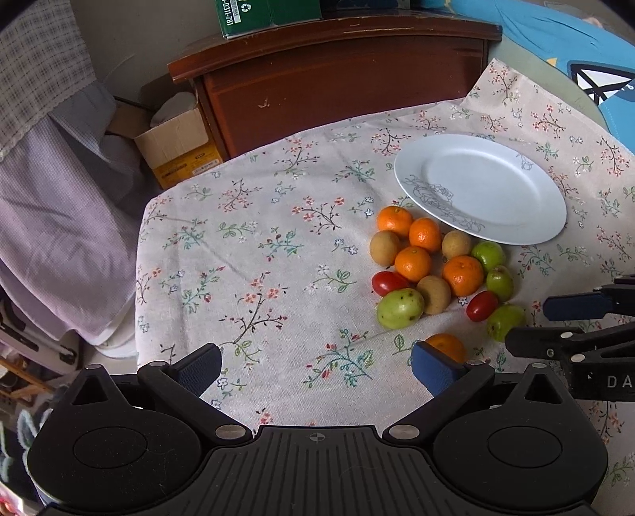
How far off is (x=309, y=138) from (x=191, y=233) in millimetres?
197

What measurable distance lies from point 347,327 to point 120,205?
45.2 cm

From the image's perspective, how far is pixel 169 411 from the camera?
7.0 cm

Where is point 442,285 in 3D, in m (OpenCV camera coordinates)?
(0.090, 0.008, 0.203)

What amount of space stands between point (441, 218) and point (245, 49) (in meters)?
0.277

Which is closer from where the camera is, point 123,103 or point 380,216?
point 380,216

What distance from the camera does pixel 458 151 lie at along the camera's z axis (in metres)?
0.326

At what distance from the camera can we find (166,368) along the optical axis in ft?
0.306

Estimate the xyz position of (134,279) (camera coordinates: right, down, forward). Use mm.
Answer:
(-349, 10, 485)

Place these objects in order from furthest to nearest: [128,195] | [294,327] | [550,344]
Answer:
1. [128,195]
2. [294,327]
3. [550,344]

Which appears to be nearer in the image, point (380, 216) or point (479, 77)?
point (380, 216)

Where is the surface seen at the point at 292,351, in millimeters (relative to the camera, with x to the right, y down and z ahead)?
(-19, 57, 214)

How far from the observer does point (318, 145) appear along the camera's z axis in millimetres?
360

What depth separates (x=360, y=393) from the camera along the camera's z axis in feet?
0.620

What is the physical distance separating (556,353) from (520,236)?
14.7 cm

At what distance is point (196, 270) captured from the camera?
0.897ft

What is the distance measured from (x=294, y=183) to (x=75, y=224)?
37.6 cm

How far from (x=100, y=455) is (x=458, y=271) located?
0.229 m

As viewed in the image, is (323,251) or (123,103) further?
(123,103)

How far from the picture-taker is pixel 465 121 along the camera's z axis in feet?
1.221

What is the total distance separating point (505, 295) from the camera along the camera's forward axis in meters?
0.197

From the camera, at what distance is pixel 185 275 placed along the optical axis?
0.271 m

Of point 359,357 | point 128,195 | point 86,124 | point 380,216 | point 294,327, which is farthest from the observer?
point 128,195
